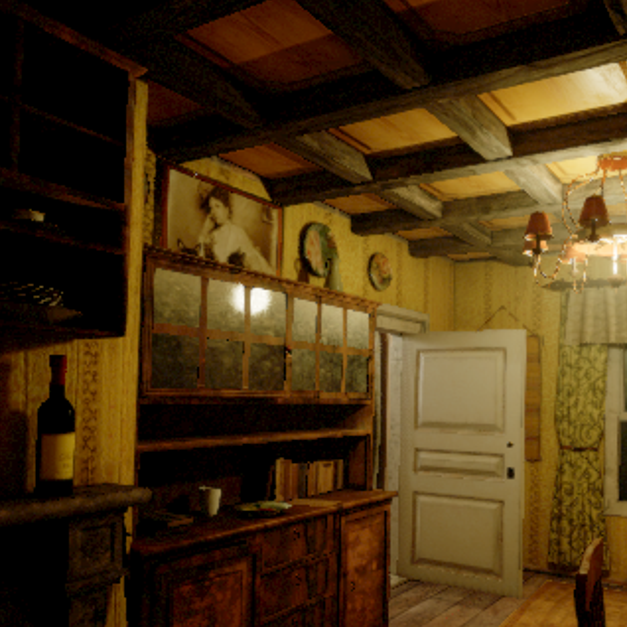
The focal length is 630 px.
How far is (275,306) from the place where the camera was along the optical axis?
3.40 m

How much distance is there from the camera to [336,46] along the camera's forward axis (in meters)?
2.57

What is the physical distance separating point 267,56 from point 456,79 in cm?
77

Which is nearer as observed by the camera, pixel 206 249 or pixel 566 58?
pixel 566 58

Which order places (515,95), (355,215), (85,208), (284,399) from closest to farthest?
(85,208) < (515,95) < (284,399) < (355,215)

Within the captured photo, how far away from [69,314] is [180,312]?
0.84 metres

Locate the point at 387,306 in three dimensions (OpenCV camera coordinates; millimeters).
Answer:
(610, -44, 5035)

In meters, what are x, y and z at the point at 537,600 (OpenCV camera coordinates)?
(1.71, 2.21, 4.46)

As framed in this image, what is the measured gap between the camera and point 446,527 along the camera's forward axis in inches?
195

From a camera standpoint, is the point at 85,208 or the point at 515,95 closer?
the point at 85,208

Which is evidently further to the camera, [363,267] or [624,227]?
[363,267]

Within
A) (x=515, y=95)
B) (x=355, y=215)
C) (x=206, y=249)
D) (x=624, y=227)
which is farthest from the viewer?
(x=355, y=215)

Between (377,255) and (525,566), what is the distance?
3090 millimetres

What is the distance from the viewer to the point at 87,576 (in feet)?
7.44

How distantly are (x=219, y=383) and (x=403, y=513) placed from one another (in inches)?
110

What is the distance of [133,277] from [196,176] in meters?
1.17

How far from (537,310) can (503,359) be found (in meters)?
0.98

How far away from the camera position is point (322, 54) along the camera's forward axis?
2.64 meters

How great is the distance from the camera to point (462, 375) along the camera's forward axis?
503 centimetres

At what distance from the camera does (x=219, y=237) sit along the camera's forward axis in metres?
3.83

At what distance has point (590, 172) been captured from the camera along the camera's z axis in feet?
11.8

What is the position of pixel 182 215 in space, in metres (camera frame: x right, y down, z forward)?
(-0.66, -0.50, 3.64)

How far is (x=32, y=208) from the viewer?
7.83ft
